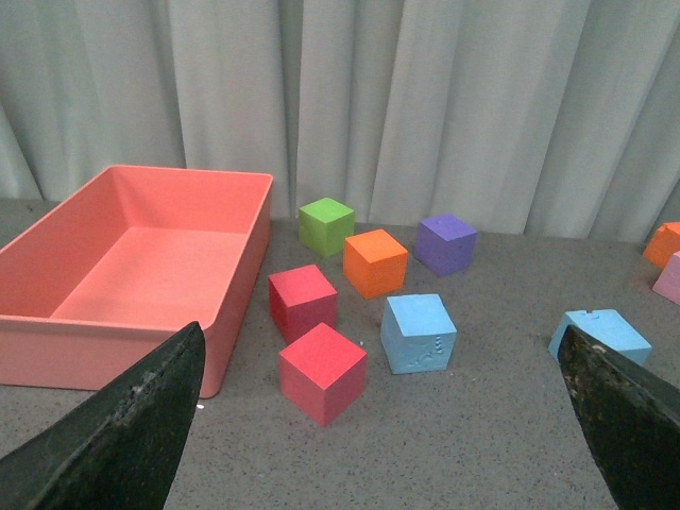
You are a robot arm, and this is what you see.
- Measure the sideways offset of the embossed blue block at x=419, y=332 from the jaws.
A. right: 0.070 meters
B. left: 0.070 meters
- A
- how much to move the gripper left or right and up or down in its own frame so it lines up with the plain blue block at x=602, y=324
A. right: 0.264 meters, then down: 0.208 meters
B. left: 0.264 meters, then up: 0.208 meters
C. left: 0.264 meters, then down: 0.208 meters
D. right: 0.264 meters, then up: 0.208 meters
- A
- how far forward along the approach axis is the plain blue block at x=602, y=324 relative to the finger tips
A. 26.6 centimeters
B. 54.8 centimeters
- A
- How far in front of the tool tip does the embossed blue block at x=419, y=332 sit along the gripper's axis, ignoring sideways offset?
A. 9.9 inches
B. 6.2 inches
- A
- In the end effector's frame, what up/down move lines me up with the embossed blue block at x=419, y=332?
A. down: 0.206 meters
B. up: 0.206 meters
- A
